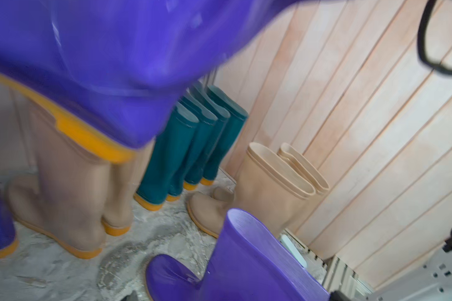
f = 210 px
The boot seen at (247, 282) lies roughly 194 millimetres from the fingertips.
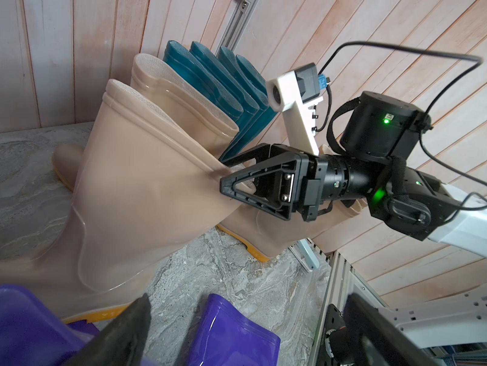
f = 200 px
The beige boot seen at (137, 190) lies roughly 153 millimetres from the fingertips.
